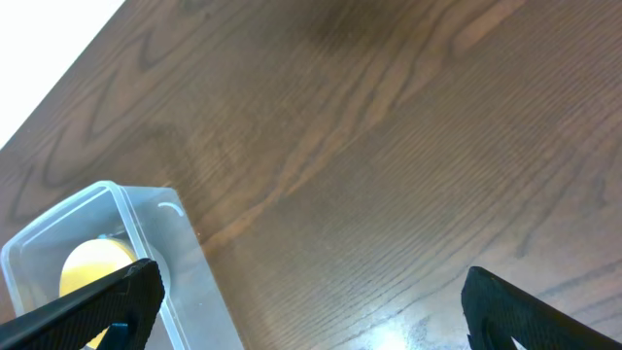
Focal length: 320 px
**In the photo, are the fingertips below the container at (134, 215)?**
yes

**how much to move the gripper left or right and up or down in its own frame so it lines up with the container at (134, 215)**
left 17 centimetres; down 9 centimetres

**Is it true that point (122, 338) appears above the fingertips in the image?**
no

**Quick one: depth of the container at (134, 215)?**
30 centimetres

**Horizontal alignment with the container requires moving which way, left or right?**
left

